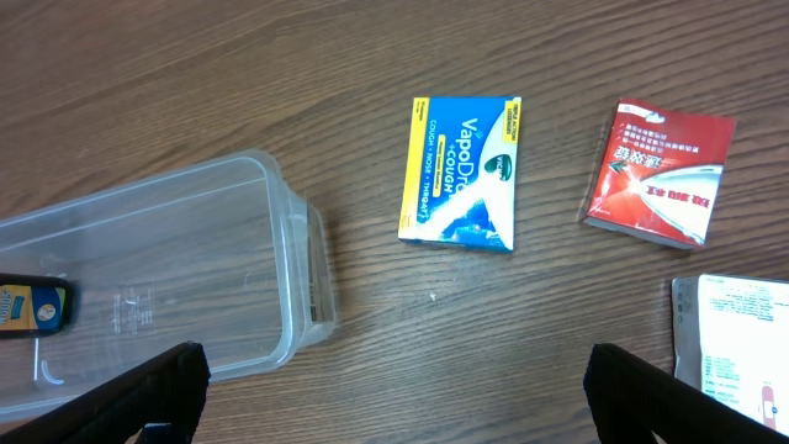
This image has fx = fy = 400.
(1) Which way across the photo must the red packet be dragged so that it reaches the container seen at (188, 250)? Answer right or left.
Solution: left
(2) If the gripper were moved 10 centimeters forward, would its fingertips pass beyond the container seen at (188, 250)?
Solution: no
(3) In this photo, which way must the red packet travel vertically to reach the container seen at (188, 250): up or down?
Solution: down
